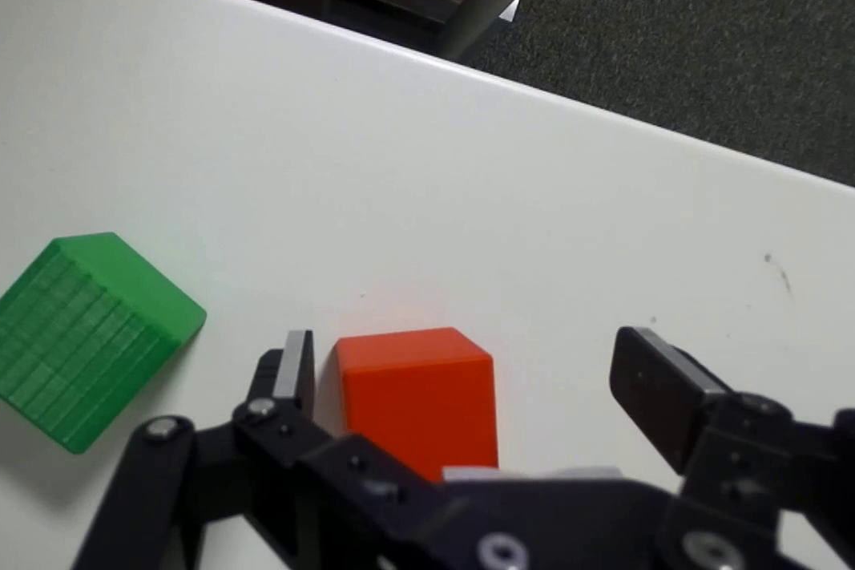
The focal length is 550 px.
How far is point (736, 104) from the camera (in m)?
1.140
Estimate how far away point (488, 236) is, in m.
0.223
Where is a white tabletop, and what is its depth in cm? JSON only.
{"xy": [488, 216], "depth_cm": 22.2}
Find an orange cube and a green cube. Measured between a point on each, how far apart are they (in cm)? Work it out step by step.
Orange cube: pixel (420, 402), depth ≈ 17.5 cm
Green cube: pixel (75, 338), depth ≈ 16.4 cm
Gap across the image ≈ 10.7 cm
Depth gap = 17.5 - 16.4 = 1.1 cm
Total distance = √(gap across the image² + depth gap²) = √(10.7² + 1.1²) = 10.8 cm
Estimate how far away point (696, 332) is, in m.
0.235
